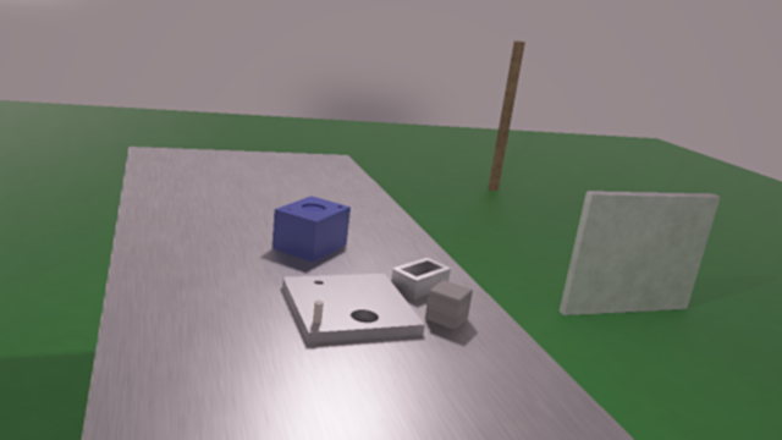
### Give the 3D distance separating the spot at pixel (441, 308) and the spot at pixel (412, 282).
0.079 metres.

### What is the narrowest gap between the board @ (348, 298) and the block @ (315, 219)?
0.078 metres.

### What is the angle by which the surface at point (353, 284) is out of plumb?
90 deg.

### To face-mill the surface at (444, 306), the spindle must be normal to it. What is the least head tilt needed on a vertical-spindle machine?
90 deg.

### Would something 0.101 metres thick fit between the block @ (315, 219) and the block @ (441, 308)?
Yes.

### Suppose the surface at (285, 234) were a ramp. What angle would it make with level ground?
90 deg.

